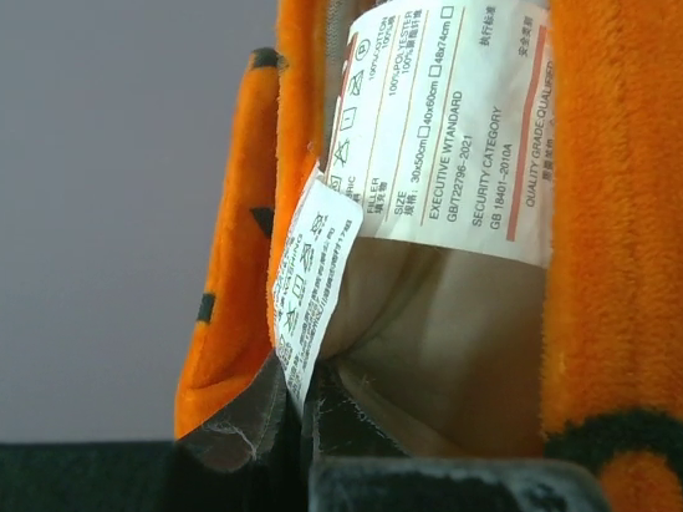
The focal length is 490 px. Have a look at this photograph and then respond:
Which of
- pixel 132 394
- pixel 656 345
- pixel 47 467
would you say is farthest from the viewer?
pixel 132 394

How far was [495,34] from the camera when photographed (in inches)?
4.09

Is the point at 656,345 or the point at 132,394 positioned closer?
the point at 656,345

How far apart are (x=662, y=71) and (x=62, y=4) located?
0.496 metres

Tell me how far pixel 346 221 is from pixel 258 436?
0.052m

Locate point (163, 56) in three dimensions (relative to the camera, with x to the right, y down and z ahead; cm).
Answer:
(-18.1, -20.2, 49.1)

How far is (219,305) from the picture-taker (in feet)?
0.614

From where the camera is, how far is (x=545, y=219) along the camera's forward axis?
0.320 feet

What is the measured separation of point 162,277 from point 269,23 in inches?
12.72

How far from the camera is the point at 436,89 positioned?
10.8 cm

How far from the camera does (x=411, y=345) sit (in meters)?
0.114

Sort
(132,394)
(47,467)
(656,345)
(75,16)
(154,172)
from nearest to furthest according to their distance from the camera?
(47,467)
(656,345)
(75,16)
(154,172)
(132,394)

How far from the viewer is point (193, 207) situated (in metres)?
0.581

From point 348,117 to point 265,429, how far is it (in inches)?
2.95

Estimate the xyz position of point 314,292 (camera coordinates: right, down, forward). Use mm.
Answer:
(-6, 9, 114)

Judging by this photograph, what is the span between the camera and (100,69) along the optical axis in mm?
462

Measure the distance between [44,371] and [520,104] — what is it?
616 mm

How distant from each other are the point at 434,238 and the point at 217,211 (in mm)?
530

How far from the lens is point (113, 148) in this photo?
49.9 cm

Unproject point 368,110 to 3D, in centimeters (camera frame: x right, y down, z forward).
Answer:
(0.6, -3.4, 11.6)

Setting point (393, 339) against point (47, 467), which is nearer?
point (47, 467)

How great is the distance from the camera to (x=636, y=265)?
75 millimetres

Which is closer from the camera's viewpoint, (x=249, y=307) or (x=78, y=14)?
(x=249, y=307)
